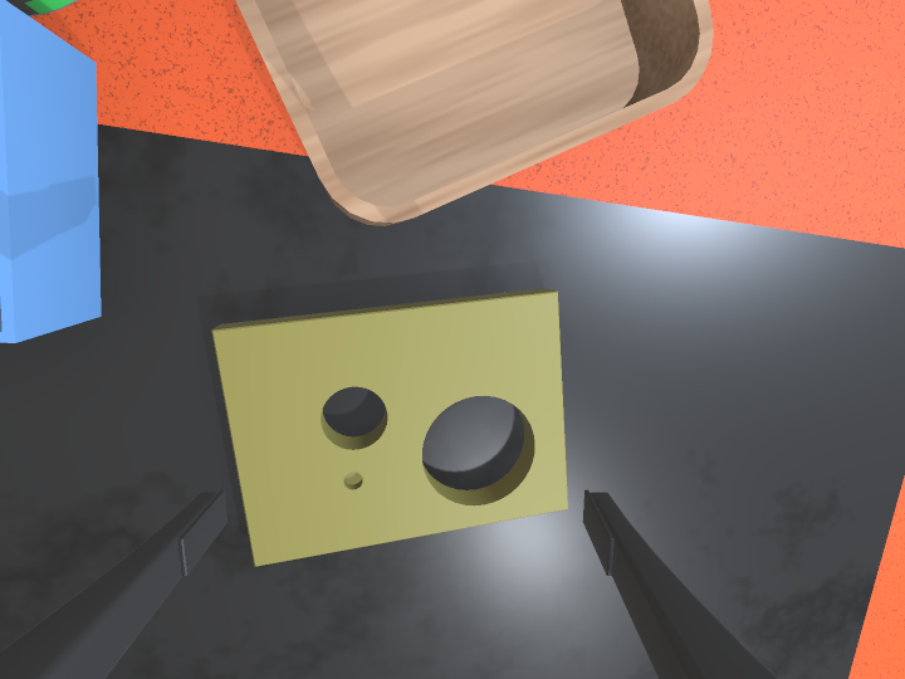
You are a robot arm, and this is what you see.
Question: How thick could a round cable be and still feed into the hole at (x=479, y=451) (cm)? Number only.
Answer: 4.5

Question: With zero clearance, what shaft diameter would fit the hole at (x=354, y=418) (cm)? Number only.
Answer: 2.4

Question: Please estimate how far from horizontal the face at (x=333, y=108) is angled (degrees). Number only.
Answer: 0

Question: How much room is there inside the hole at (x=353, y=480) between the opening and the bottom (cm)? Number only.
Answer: 0.4

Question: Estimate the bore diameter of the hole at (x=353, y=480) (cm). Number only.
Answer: 0.7

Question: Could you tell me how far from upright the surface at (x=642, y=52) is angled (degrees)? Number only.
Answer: 1

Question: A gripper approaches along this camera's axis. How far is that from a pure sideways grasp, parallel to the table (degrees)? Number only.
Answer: 75

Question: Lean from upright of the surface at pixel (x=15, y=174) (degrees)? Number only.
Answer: 0

